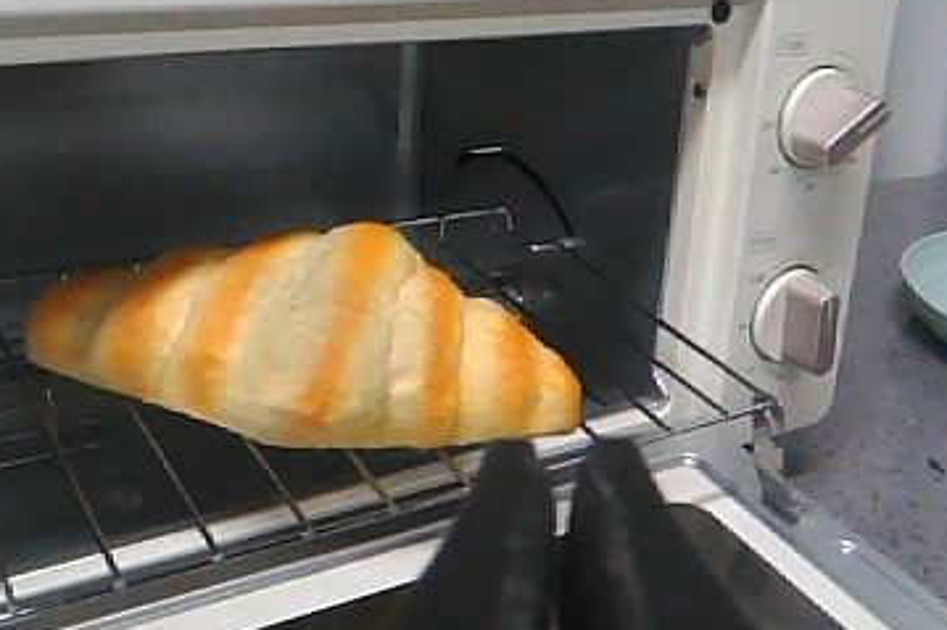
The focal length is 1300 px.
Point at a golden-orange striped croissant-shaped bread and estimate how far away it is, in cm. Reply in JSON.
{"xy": [307, 333], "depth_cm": 34.4}
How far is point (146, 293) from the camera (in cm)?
36.4
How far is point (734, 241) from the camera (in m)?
0.44
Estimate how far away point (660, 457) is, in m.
0.45
